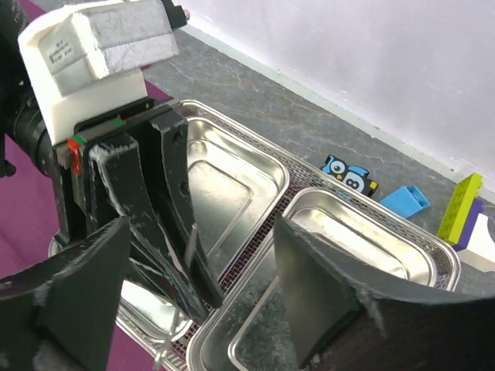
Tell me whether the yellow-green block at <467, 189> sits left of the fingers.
No.
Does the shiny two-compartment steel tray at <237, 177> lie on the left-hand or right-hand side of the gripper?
Right, judging by the image.
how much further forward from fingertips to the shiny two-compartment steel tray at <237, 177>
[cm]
Around 20.3 centimeters to go.
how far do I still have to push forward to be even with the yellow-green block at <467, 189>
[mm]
Roughly 157 millimeters ahead of the tips.
